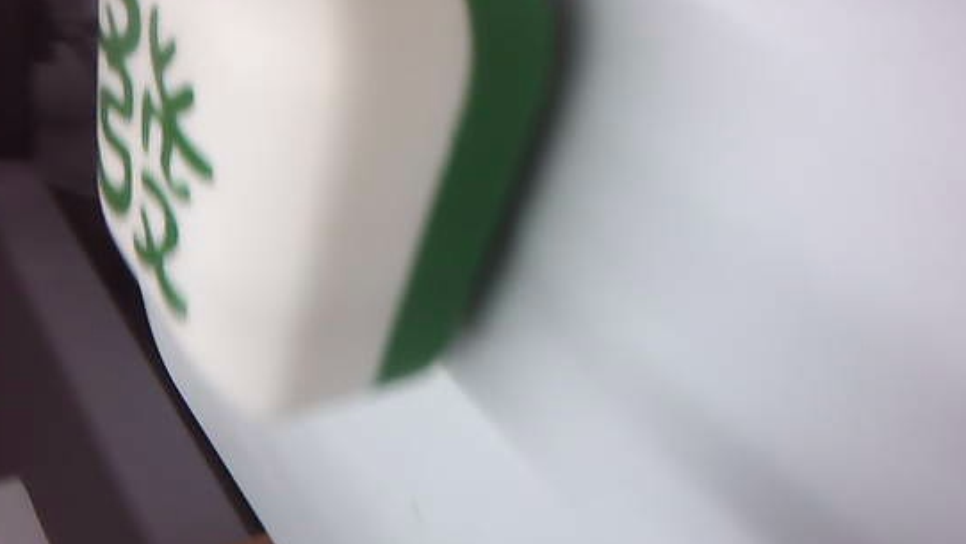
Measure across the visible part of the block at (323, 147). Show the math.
True size ≈ 8.8 cm
Edges: (98, 147), (535, 147)
Size in pixels = 535 − 98 = 437 px
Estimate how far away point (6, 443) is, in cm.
160.3
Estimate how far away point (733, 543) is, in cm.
14.8
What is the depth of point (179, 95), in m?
0.13
